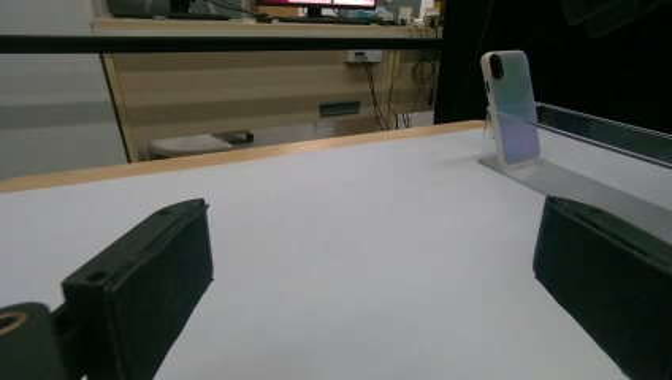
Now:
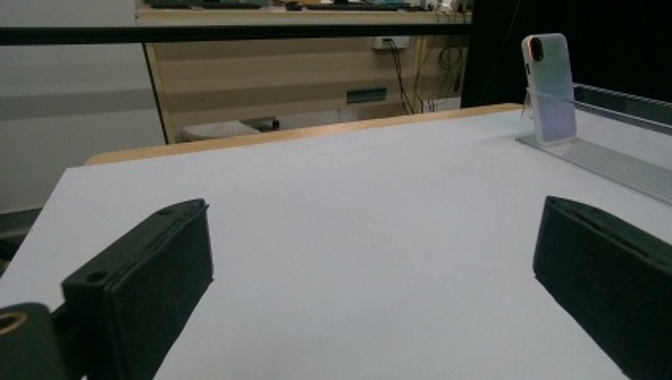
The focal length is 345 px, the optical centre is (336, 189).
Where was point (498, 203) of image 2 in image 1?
[452, 238]
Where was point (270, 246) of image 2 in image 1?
hidden
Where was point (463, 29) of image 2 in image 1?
[435, 44]
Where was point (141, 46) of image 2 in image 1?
[99, 57]
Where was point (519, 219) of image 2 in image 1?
[473, 258]
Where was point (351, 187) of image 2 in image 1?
[288, 220]
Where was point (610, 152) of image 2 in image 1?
[574, 178]
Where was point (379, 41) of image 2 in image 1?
[352, 55]
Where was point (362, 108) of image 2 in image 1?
[337, 121]
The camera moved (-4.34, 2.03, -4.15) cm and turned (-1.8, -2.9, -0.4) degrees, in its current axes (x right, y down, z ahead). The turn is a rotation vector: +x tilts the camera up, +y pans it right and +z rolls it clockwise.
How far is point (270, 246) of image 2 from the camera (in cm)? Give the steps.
Match in image 1: hidden, so can't triangulate
Estimated depth ≈ 27.2 cm
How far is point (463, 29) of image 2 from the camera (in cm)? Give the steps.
Match in image 1: (435, 44)
Lens distortion: small
With the camera's turn undone = (435, 44) rotated by (1.8, 2.9, 0.4) degrees = (457, 29)
Disparity in x = 457 − 463 = -6 px, too small to triangulate
Estimated depth ≈ 132.8 cm
